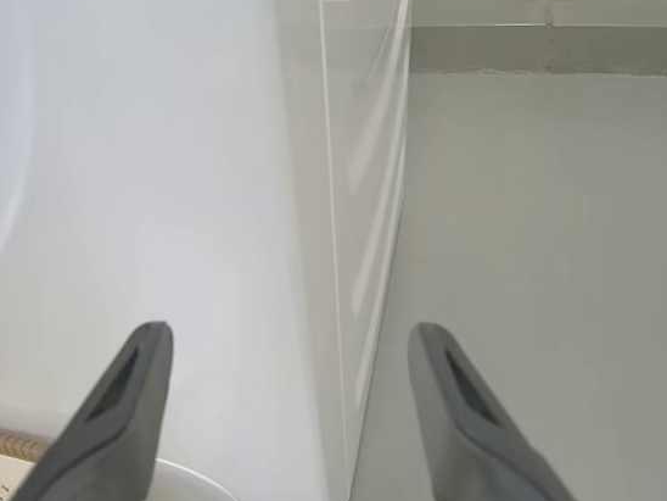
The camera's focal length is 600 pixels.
distance camera the point at (659, 234)
Use a full sentence. Looking through the camera, the point at (659, 234) is about 0.686 meters away.
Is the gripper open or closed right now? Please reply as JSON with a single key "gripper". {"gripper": "open"}
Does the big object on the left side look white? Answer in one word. Yes
Determine the additional camera distance of the point at (494, 37) over the point at (16, 260). Use a full sentence. Depth-wise, the point at (494, 37) exceeds the point at (16, 260) by 0.727 meters.
Depth of the point at (77, 111) from the viewer? Use a full sentence. The distance from the camera to the point at (77, 111) is 0.186 meters.
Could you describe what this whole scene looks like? A large, smooth, glossy white object fills the left side of the view, with a plain grey surface to its right. Two grey gripper fingers reach in from the bottom, and part of a cream item with a brown ribbed edge shows in the lower left corner. A thin curved white rim is also visible at the bottom.
